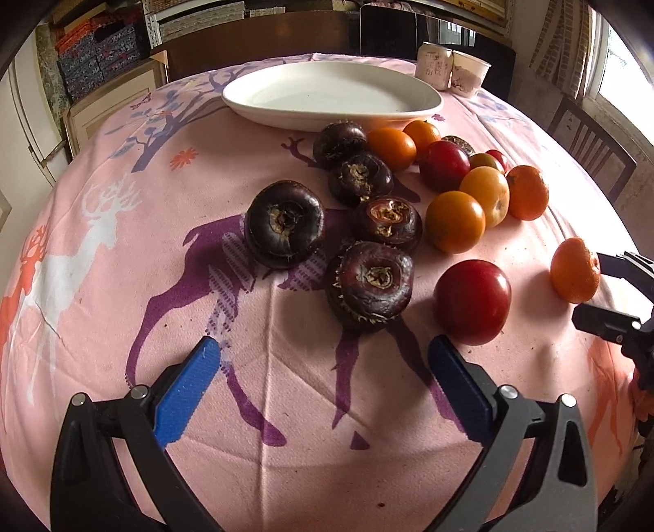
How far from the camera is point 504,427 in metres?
0.047

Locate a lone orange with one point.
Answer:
(574, 276)

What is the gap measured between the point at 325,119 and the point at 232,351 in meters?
0.171

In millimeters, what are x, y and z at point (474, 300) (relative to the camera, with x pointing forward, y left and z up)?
(91, -63, -13)

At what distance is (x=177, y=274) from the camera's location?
0.133 m

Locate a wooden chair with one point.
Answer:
[592, 152]

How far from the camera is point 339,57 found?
0.422 meters

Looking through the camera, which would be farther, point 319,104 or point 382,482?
point 319,104

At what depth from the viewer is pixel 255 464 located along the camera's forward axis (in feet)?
0.264

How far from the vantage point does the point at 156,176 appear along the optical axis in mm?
189

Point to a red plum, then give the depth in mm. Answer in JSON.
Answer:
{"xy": [471, 300], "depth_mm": 92}

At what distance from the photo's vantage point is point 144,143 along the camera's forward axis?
0.762ft

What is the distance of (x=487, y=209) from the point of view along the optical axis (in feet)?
0.435

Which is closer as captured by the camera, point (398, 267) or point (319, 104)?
point (398, 267)

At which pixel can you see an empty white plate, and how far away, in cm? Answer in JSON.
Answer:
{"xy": [330, 95], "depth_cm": 26.5}

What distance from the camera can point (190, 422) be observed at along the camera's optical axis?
8.9cm

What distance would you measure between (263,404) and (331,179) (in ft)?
0.444

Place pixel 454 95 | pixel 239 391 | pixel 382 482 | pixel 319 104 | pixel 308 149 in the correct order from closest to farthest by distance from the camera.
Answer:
pixel 382 482
pixel 239 391
pixel 308 149
pixel 319 104
pixel 454 95

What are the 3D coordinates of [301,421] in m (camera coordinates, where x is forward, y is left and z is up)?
(0.092, 0.009, -0.064)

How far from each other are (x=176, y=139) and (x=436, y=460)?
1.162 feet

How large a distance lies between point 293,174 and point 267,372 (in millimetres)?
140
